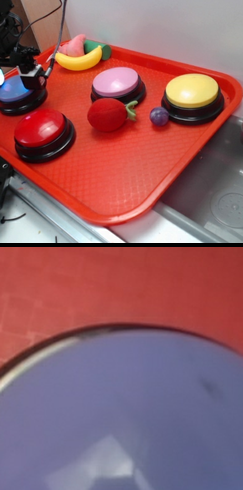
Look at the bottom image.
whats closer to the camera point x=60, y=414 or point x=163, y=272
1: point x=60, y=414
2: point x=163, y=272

1

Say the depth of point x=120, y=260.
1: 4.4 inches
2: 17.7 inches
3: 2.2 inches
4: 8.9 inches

1

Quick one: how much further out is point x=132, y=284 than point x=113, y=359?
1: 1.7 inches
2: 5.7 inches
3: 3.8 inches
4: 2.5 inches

1

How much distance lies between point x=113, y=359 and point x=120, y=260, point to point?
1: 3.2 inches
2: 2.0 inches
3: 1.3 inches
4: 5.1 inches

2

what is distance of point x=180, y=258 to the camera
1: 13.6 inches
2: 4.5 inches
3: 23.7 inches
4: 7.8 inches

2

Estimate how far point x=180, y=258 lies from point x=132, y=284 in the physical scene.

0.6 inches

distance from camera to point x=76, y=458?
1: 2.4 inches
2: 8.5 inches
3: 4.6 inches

1

